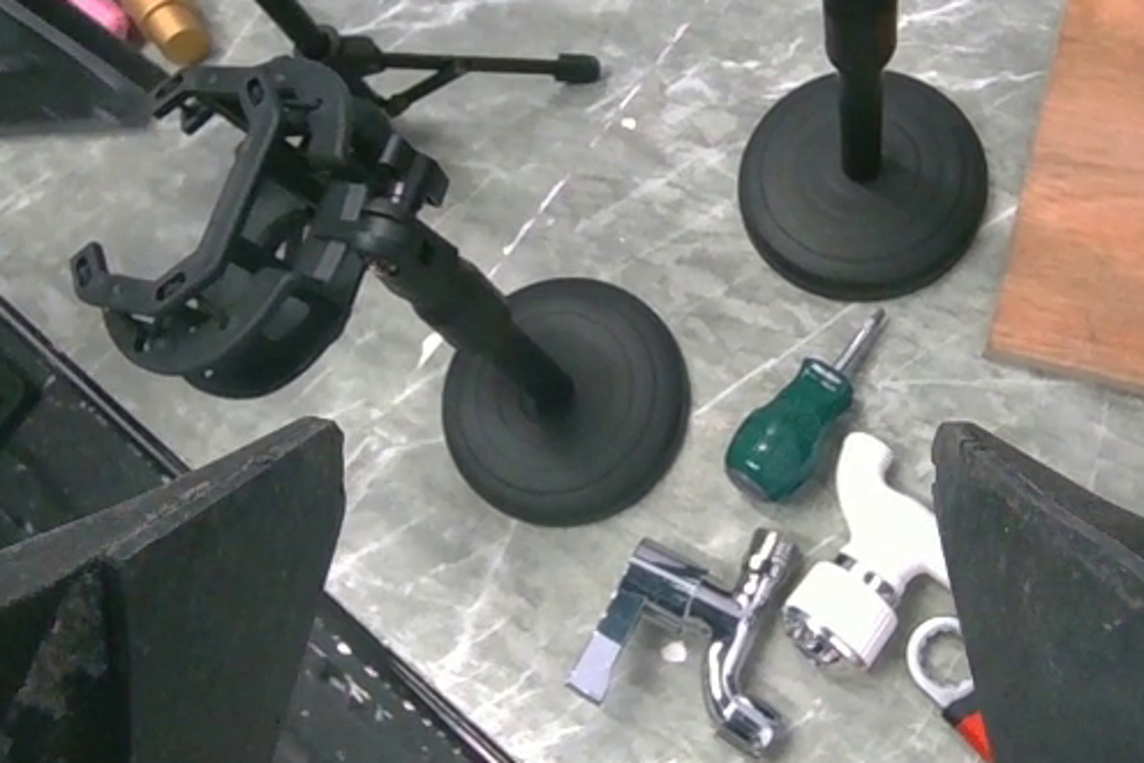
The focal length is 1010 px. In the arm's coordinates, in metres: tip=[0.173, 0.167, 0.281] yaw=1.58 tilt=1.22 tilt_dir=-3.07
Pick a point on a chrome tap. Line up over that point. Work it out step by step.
Chrome tap: at (669, 593)
Going straight down, the gripper lands at: (786, 584)
Offset right in the picture ≈ -0.044 m
Offset up in the picture ≈ -0.004 m
Picture right, in the arm's axes = (cos(yaw), sin(yaw)) = (cos(1.58), sin(1.58)) = (-0.009, 1.000)
Picture up, in the arm's axes = (-sin(yaw), cos(yaw)) = (-1.000, -0.009)
Move = offset right × picture right + offset up × picture up = -0.044 × (-0.009, 1.000) + (-0.004) × (-1.000, -0.009) = (0.004, -0.044) m
New position = tip + move = (0.173, 0.167) + (0.004, -0.044) = (0.177, 0.123) m
Length of the move = √(0.004² + (-0.044)²) = 0.044 m
Lined up before moving (within 0.02 m)? 0.044 ≥ 0.02, so no
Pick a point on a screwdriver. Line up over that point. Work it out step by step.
Screwdriver: at (784, 431)
Going straight down, the gripper lands at: (786, 584)
Offset right in the picture ≈ 0.003 m
Offset up in the picture ≈ 0.057 m
Picture right, in the arm's axes = (cos(yaw), sin(yaw)) = (cos(1.58), sin(1.58)) = (-0.009, 1.000)
Picture up, in the arm's axes = (-sin(yaw), cos(yaw)) = (-1.000, -0.009)
Move = offset right × picture right + offset up × picture up = 0.003 × (-0.009, 1.000) + 0.057 × (-1.000, -0.009) = (-0.057, 0.002) m
New position = tip + move = (0.173, 0.167) + (-0.057, 0.002) = (0.116, 0.169) m
Length of the move = √((-0.057)² + 0.002²) = 0.057 m
Lined up before moving (within 0.02 m)? 0.057 ≥ 0.02, so no
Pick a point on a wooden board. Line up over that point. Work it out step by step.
Wooden board: at (1131, 294)
Going straight down, the gripper lands at: (786, 584)
Offset right in the picture ≈ 0.144 m
Offset up in the picture ≈ 0.111 m
Picture right, in the arm's axes = (cos(yaw), sin(yaw)) = (cos(1.58), sin(1.58)) = (-0.009, 1.000)
Picture up, in the arm's axes = (-sin(yaw), cos(yaw)) = (-1.000, -0.009)
Move = offset right × picture right + offset up × picture up = 0.144 × (-0.009, 1.000) + 0.111 × (-1.000, -0.009) = (-0.112, 0.143) m
New position = tip + move = (0.173, 0.167) + (-0.112, 0.143) = (0.061, 0.310) m
Length of the move = √((-0.112)² + 0.143²) = 0.182 m
Lined up before moving (within 0.02 m)? 0.182 ≥ 0.02, so no
